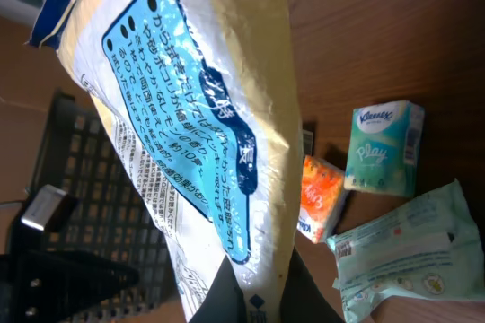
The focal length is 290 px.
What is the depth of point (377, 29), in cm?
29.1
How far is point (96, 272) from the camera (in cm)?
25.6
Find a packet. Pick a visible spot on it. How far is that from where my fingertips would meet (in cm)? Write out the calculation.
Where the fingertips would meet: at (251, 267), depth: about 9.5 cm
Packet: at (410, 256), depth: about 18.7 cm
Forward = object depth - fingertip depth = 18.7 - 9.5 = 9.2 cm
Right of the fingertips: about 10.2 cm
Down from the fingertips: about 2.7 cm
Straight-line distance = sqrt(forward^2 + right^2 + down^2) = sqrt(9.2^2 + 10.2^2 + 2.7^2) = 14.0 cm
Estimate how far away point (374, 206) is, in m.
0.256
